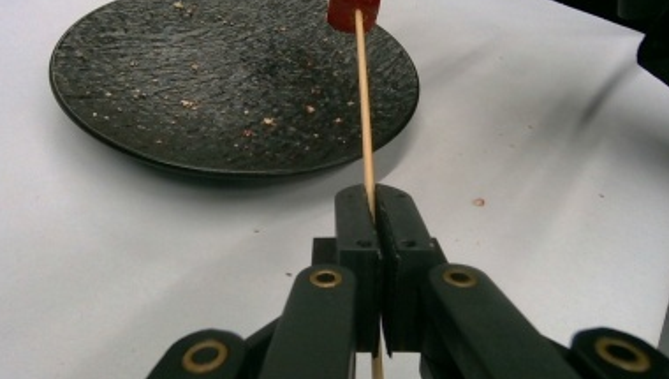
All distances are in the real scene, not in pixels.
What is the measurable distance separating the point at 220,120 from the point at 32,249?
0.101 m

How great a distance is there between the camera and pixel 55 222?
16.0cm

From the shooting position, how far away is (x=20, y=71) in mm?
225

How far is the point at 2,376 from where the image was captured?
0.396 feet

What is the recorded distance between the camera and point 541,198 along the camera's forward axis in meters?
0.217

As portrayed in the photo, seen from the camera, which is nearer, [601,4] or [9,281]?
[9,281]

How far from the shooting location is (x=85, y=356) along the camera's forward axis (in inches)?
5.04

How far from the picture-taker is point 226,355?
0.055m

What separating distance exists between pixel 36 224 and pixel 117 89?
8.1 cm

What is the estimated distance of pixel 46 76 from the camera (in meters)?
0.225

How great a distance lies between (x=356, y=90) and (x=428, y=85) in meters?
0.072

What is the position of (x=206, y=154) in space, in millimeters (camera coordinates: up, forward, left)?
(16, 175, 59)

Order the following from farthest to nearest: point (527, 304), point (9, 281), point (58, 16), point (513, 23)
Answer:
1. point (513, 23)
2. point (58, 16)
3. point (527, 304)
4. point (9, 281)

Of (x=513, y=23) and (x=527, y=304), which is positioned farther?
(x=513, y=23)

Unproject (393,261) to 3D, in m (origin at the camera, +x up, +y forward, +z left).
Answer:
(-0.014, 0.076, -0.012)

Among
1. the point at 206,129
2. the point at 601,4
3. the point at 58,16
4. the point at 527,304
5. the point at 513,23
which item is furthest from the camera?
the point at 601,4

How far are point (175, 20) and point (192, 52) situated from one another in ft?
0.117

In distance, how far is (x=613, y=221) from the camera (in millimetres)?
213

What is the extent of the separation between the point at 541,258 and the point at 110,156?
8.68 inches

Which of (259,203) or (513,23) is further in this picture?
(513,23)

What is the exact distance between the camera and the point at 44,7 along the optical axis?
27.7 centimetres

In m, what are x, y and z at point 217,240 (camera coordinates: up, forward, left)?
(-0.022, 0.167, 0.051)
